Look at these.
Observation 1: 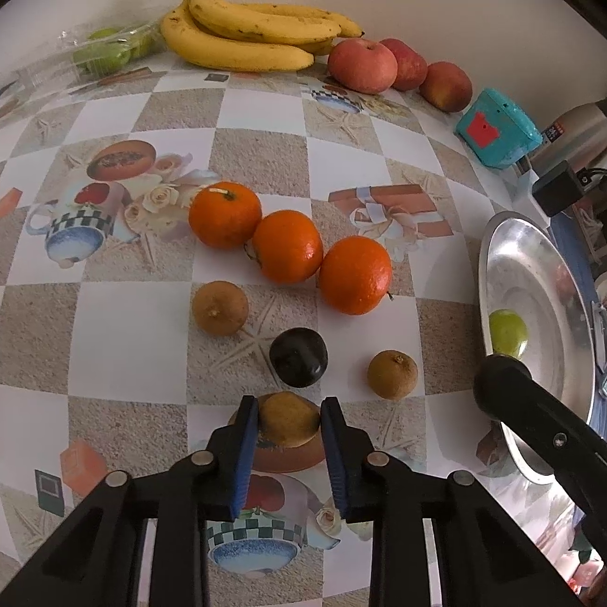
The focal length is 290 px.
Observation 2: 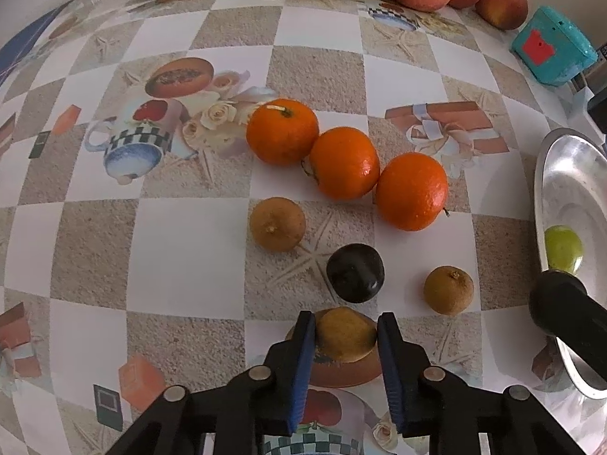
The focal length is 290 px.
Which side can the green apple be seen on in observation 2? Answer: right
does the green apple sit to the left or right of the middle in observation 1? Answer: right
